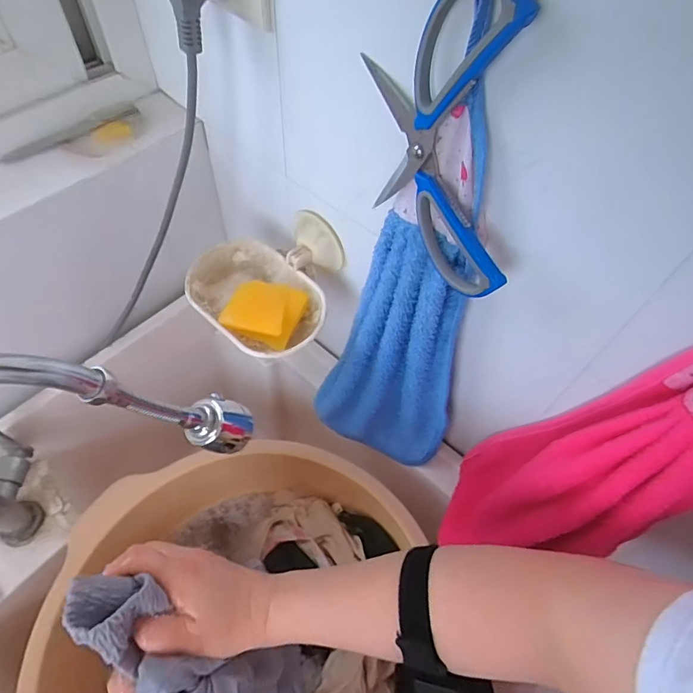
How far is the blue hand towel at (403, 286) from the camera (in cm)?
40.5
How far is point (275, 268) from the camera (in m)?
0.415
